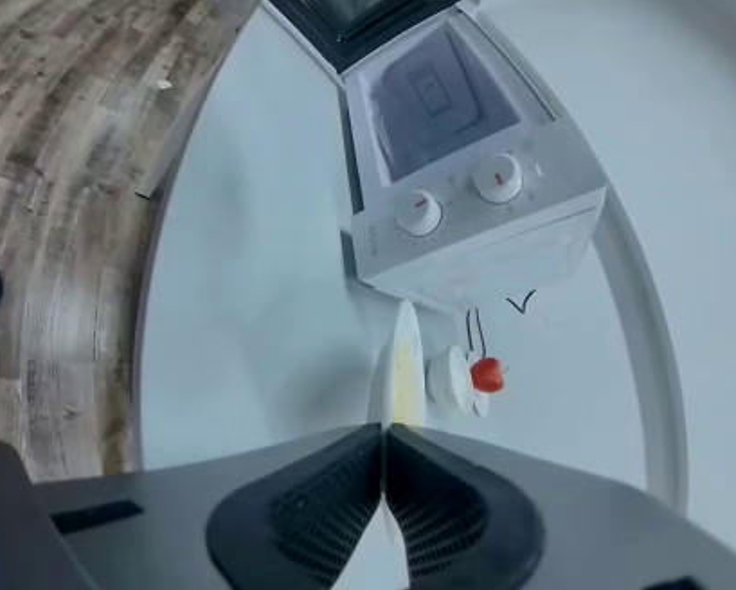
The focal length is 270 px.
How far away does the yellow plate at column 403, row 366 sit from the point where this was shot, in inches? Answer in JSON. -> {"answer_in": 5.5}
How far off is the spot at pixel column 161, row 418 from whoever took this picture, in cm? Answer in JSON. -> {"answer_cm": 12.0}
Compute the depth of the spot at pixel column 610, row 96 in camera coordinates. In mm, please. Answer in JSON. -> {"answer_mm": 936}
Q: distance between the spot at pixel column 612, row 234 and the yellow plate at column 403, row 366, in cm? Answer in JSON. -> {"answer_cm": 149.5}
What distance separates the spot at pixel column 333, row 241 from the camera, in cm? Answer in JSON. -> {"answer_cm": 29.5}
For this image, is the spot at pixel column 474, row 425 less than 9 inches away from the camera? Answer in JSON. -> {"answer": false}
